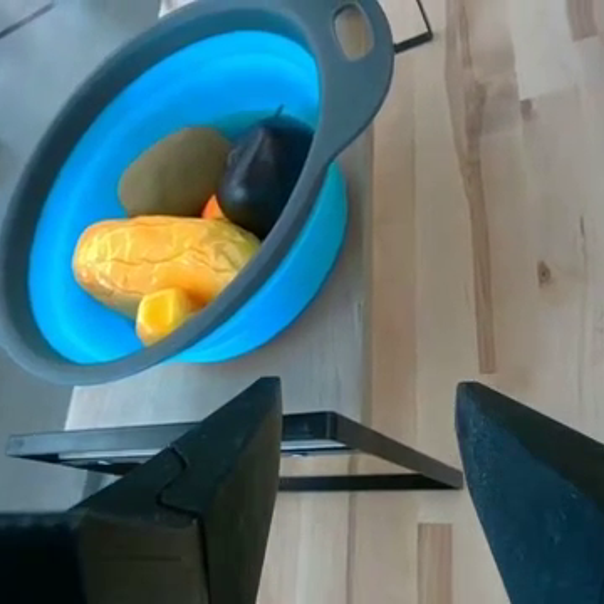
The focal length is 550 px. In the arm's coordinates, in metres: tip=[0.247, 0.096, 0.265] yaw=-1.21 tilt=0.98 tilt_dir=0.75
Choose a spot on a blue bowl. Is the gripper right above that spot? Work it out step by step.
Blue bowl: pixel (281, 101)
Spot straight below the gripper: (567, 544)
Gap right in the picture ~ -0.066 m
Gap up in the picture ~ 0.190 m
Picture right, in the arm's axes = (cos(yaw), sin(yaw)) = (cos(-1.21), sin(-1.21)) = (0.353, -0.936)
Picture up, in the arm's axes = (-sin(yaw), cos(yaw)) = (0.936, 0.353)
Move = gap right * picture right + gap up * picture up = -0.066 * (0.353, -0.936) + 0.190 * (0.936, 0.353) = (0.155, 0.129) m
New position = tip + move = (0.247, 0.096) + (0.155, 0.129) = (0.402, 0.225) m
Length of the move = sqrt(0.155**2 + 0.129**2) = 0.202 m
Lined up (within 0.02 m)? 0.202 >= 0.02, so no
